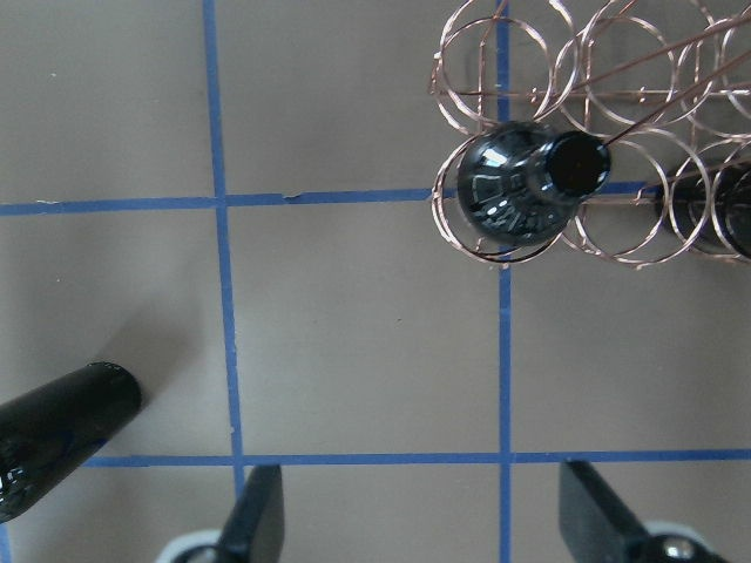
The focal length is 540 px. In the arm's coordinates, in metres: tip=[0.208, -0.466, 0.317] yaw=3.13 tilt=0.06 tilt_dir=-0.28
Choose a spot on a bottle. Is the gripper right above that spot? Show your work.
Bottle: at (528, 175)
Where the gripper would land: (413, 319)
Offset right in the image: about 0.049 m
Offset up in the image: about 0.097 m
Image right, in the arm's axes = (cos(yaw), sin(yaw)) = (cos(3.13), sin(3.13)) = (-1.000, 0.012)
Image up, in the arm's axes = (-sin(yaw), cos(yaw)) = (-0.012, -1.000)
Move = offset right * image right + offset up * image up = 0.049 * (-1.000, 0.012) + 0.097 * (-0.012, -1.000) = (-0.050, -0.096) m
New position = tip + move = (0.208, -0.466) + (-0.050, -0.096) = (0.158, -0.562) m
Distance to move = sqrt((-0.050)^2 + (-0.096)^2) = 0.108 m
Lined up (within 0.02 m)? 0.108 >= 0.02, so no
